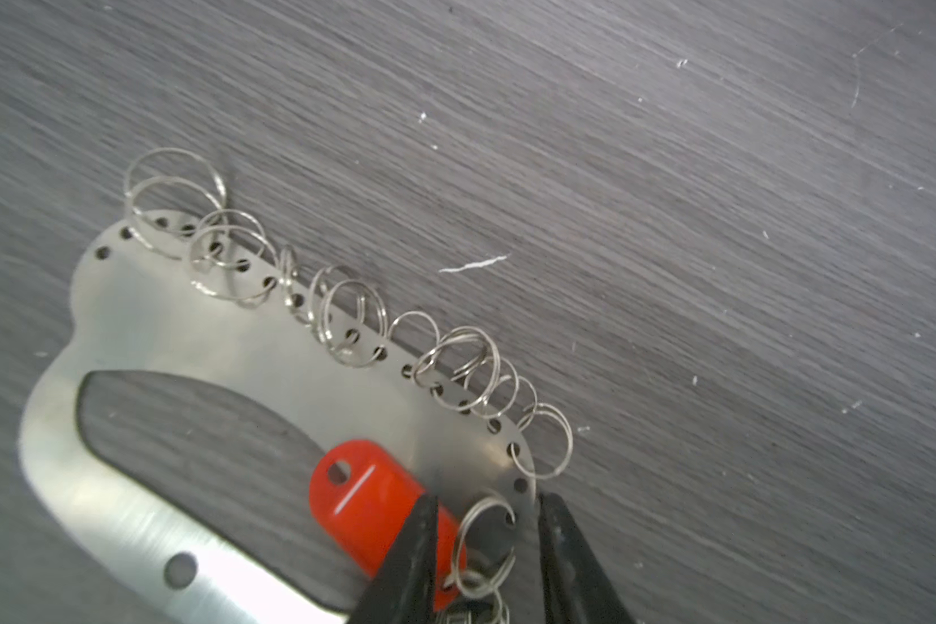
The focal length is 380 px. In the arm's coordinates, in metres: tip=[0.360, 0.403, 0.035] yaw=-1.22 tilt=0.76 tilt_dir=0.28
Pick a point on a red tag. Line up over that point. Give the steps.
Red tag: at (366, 510)
Going straight down, the gripper lands at: (482, 497)
Gap right in the picture ≈ -0.032 m
Gap up in the picture ≈ -0.001 m
Picture right, in the arm's axes = (cos(yaw), sin(yaw)) = (cos(-1.22), sin(-1.22)) = (0.344, -0.939)
Picture up, in the arm's axes = (-sin(yaw), cos(yaw)) = (0.939, 0.344)
Move = gap right · picture right + gap up · picture up = -0.032 · (0.344, -0.939) + (-0.001) · (0.939, 0.344) = (-0.012, 0.030) m
New position = tip + move = (0.360, 0.403) + (-0.012, 0.030) = (0.348, 0.433) m
Distance to move = √((-0.012)² + 0.030²) = 0.032 m
Lined up before moving (within 0.02 m)? 0.032 ≥ 0.02, so no
